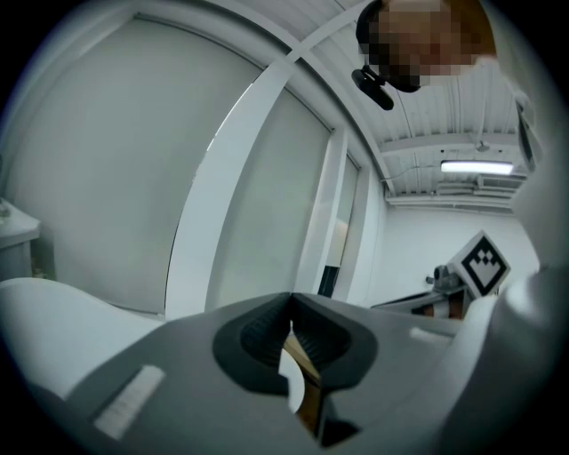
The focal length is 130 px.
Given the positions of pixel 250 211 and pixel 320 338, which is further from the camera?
pixel 250 211

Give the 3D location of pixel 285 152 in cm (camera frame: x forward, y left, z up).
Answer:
(106.4, 0.8, 64.7)

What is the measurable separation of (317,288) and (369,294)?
2.04 meters

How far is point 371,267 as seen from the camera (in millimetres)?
2177

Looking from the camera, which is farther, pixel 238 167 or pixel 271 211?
pixel 271 211

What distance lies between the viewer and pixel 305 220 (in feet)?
4.20

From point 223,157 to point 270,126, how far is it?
1.999ft

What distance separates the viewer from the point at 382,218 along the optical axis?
2.47 metres

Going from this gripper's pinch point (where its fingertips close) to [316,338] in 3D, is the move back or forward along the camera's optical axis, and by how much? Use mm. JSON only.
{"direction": "back", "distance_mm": 40}

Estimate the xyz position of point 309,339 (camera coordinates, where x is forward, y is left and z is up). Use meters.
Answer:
(0.074, -0.016, -0.076)

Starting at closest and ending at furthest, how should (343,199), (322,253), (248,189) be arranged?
(248,189) → (322,253) → (343,199)

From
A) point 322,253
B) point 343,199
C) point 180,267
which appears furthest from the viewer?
point 343,199

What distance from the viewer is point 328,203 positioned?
4.133ft

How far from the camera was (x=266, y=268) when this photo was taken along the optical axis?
3.392 ft

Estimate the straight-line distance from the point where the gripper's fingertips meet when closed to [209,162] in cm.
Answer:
70.1

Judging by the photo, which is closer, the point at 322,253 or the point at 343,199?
the point at 322,253

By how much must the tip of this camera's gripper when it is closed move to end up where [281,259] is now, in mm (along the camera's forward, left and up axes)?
(1018, 54, -228)

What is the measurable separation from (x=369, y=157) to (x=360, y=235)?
1321 millimetres

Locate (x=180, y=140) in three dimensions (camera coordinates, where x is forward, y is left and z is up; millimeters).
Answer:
(573, 620, 504)

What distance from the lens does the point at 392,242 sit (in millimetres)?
2552

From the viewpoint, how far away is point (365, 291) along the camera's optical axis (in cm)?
217.4

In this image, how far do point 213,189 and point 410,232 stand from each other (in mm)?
3538

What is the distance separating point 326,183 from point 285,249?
80.1cm

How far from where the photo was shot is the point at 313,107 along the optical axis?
1216mm

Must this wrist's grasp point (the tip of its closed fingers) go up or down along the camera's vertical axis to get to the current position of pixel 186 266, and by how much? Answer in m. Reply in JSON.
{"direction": "down", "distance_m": 0.131}

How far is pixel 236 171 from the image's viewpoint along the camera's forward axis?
0.66 metres

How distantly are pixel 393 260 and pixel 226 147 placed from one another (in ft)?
11.22
